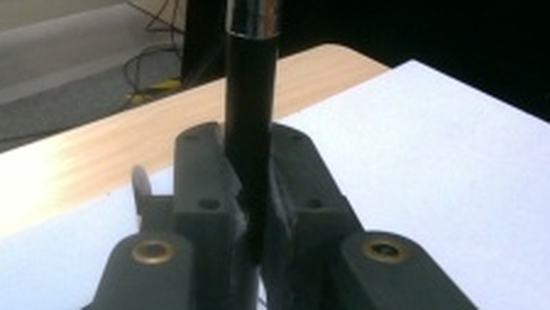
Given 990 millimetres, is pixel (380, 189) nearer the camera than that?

Yep.

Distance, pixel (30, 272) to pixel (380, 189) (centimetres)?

Around 25.1 centimetres.

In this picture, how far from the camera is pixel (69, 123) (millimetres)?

The camera is 1525 millimetres from pixel (69, 123).

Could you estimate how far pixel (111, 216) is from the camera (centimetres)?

32.6 centimetres.

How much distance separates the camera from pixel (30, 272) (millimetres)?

About 278 millimetres from the camera.

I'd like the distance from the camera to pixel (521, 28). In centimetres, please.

Estimated at 100.6 centimetres.

